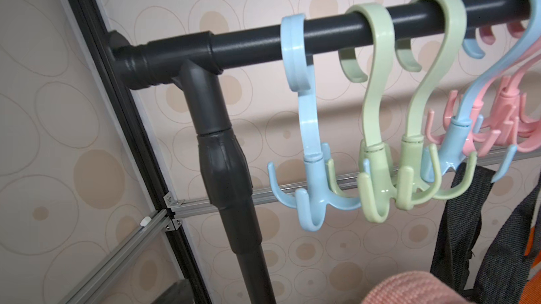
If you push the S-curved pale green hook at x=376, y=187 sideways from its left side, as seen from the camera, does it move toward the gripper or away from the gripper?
Away from the gripper
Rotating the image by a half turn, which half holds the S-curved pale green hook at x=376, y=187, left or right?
Left
